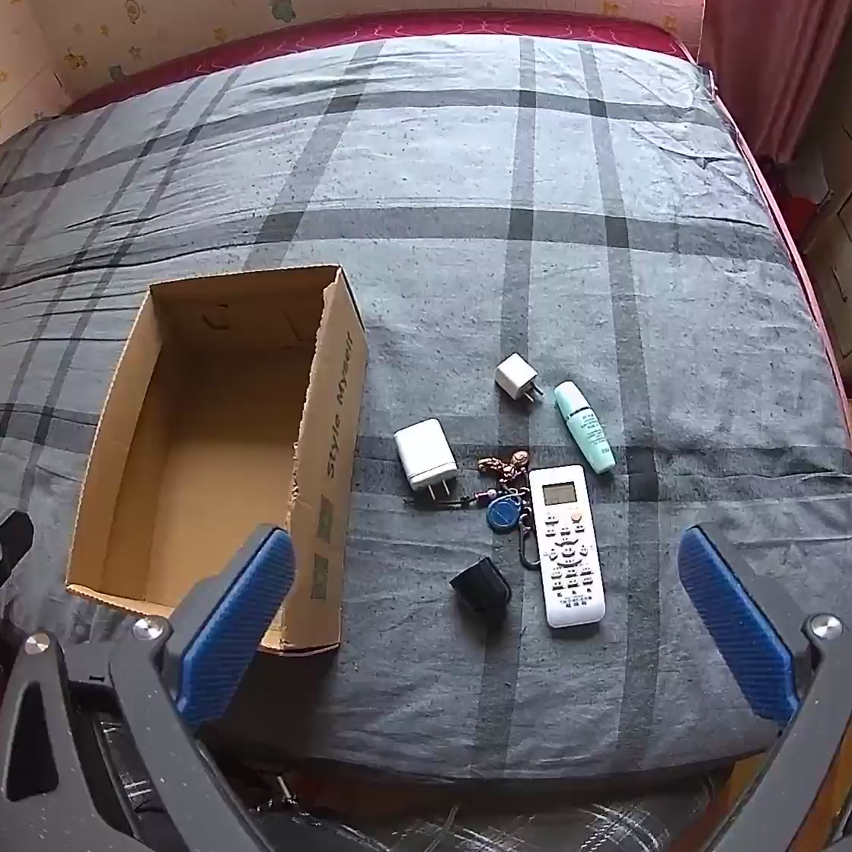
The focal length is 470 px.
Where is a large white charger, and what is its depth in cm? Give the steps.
Position in the image: (424, 454)
Edges: (413, 424), (441, 497)
Apparent size = √((441 - 413)² + (497 - 424)²) = 78 px
True size ≈ 6.8 cm
Distance = focal length × true size / apparent size = 470 × 6.8 / 78 = 41.0 cm
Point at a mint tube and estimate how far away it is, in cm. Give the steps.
Position in the image: (585, 426)
Edges: (560, 383), (609, 472)
Apparent size = √((609 - 560)² + (472 - 383)²) = 102 px
True size ≈ 9.2 cm
Distance = focal length × true size / apparent size = 470 × 9.2 / 102 = 42.4 cm
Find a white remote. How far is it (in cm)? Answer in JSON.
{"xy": [570, 545], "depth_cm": 36.2}
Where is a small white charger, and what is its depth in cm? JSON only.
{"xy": [515, 376], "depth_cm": 42.4}
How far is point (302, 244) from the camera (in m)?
0.52
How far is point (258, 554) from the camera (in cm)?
9.8
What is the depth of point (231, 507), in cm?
38.4
